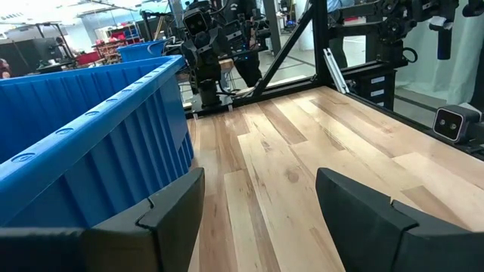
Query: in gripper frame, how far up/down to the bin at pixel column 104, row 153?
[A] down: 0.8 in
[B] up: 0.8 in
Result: [A]
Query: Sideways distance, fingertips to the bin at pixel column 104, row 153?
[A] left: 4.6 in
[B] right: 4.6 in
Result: [A]
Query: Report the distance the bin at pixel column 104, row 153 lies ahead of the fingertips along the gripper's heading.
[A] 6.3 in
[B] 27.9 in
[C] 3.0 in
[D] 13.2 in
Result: [C]
